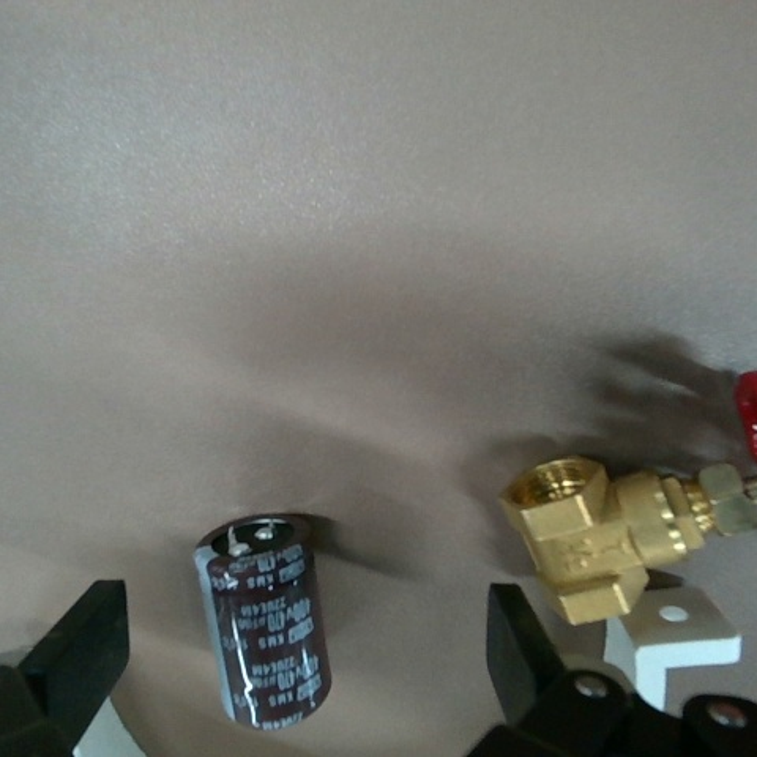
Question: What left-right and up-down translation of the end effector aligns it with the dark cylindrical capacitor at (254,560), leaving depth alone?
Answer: 0.012 metres left, 0.021 metres up.

